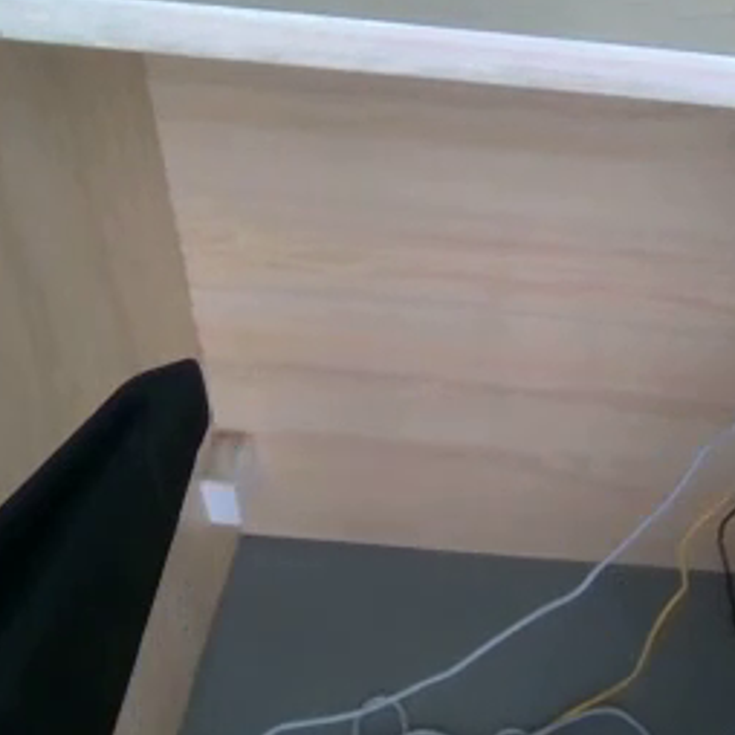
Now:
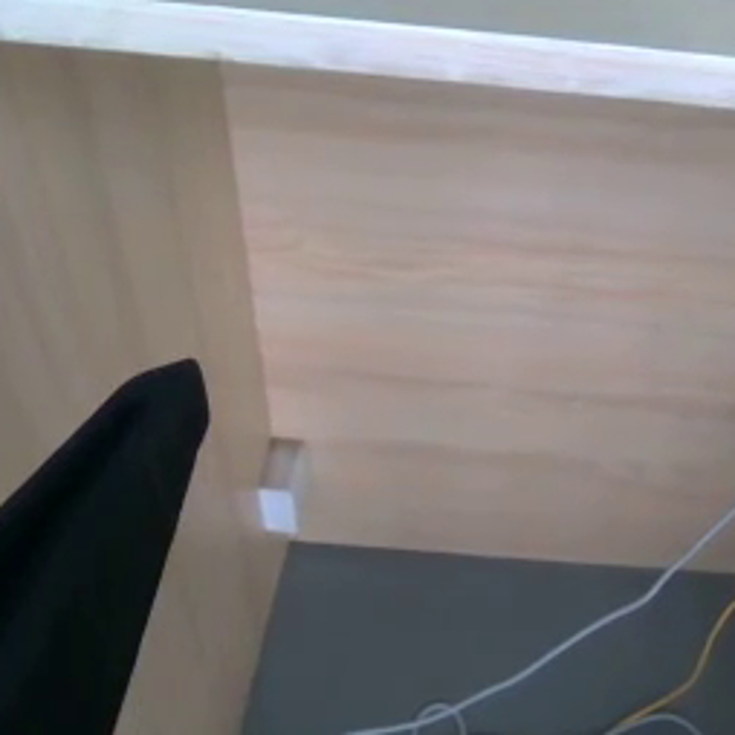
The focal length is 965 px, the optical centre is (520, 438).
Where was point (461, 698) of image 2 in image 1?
[400, 689]
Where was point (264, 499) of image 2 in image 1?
[208, 492]
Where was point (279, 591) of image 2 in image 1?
[227, 584]
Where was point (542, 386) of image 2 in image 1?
[479, 379]
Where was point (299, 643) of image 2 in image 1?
[243, 636]
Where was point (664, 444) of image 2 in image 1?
[604, 437]
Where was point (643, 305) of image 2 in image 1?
[575, 298]
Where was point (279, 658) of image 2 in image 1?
[222, 650]
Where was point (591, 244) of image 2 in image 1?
[520, 237]
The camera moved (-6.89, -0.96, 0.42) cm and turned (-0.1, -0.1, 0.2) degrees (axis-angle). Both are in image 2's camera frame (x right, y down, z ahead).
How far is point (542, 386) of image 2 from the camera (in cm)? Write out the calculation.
Same point in image 1: (479, 379)
Lens distortion: small
Corrected for the turn = (479, 379) rotated by (0.1, 0.1, -0.2) degrees = (480, 377)
Disparity in x = 480 − 542 = -62 px
Pixels from centre = 480 − 520 = -40 px
Depth = (focal length × move right − pixels from centre × move ahead) ÷ disparity = (965 × (-6.89) − (-40) × 0.42) ÷ (-62) = (-6648.85 − (-16.8)) ÷ (-62) = -6632.05 ÷ (-62) = 107.0 cm
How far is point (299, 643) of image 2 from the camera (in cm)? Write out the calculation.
Same point in image 1: (243, 636)
Lens distortion: small
Corrected for the turn = (243, 636) rotated by (0.1, 0.1, -0.2) degrees = (246, 635)
Disparity in x = 246 − 299 = -53 px
Pixels from centre = 246 − 520 = -274 px
Depth = (focal length × move right − pixels from centre × move ahead) ÷ disparity = (965 × (-6.89) − (-274) × 0.42) ÷ (-53) = (-6648.85 − (-115.08)) ÷ (-53) = -6533.77 ÷ (-53) = 123.3 cm
